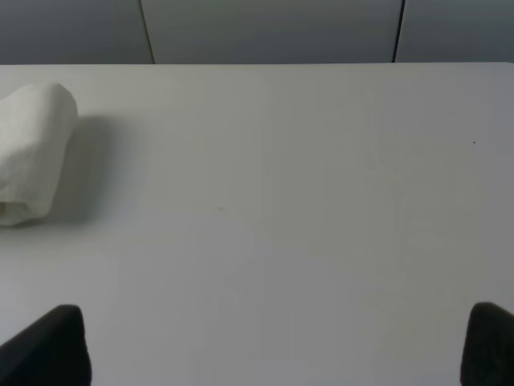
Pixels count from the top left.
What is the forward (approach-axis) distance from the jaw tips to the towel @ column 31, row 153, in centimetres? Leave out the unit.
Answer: 35.3
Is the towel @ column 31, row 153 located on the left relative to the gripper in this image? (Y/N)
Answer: Y.
